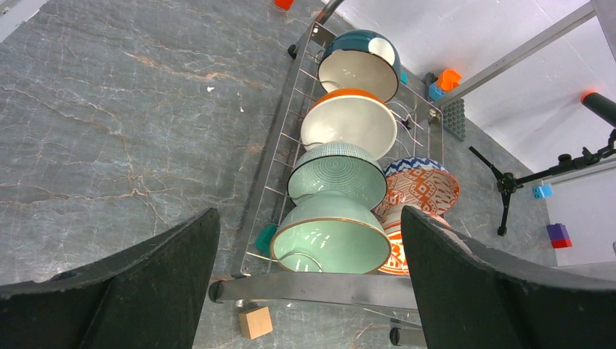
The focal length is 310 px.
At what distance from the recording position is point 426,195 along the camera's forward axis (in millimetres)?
407

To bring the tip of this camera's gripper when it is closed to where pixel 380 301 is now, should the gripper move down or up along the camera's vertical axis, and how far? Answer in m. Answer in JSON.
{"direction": "down", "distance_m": 0.056}

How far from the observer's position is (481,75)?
1.829 ft

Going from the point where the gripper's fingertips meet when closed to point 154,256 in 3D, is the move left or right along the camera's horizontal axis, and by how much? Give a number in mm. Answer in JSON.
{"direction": "left", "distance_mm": 43}

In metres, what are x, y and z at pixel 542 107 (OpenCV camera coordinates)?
(0.548, -0.161, 0.741)

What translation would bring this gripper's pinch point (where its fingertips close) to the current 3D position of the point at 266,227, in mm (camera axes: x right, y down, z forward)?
(-53, 44, 225)

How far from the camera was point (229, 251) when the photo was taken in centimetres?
35.5

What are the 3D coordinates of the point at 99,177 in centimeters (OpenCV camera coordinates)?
(-21.1, 0.2, 30.8)

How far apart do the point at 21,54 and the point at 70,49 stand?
4.1 cm

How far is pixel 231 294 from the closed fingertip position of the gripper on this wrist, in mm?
185

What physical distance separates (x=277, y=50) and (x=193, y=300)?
0.454 meters

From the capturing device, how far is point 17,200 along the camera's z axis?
26.9 cm

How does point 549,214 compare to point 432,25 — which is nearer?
point 432,25

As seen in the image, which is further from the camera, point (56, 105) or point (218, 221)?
point (56, 105)

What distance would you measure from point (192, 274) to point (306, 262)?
246 mm

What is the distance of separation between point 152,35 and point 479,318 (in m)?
0.446

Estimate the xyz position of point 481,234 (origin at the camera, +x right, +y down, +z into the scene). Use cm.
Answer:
(35.2, 12.3, 64.9)

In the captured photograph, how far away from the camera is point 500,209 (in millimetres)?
719

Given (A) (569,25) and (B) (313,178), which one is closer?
(B) (313,178)

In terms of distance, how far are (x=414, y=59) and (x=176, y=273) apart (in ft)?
2.392

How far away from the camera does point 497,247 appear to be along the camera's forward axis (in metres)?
0.661

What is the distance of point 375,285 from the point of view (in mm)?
191

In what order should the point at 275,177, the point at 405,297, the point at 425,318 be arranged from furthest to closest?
the point at 275,177
the point at 405,297
the point at 425,318

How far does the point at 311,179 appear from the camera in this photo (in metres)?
0.339

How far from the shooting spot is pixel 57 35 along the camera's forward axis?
1.080 ft

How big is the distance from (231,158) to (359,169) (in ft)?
0.542

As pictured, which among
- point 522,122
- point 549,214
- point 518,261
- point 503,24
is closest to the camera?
point 518,261
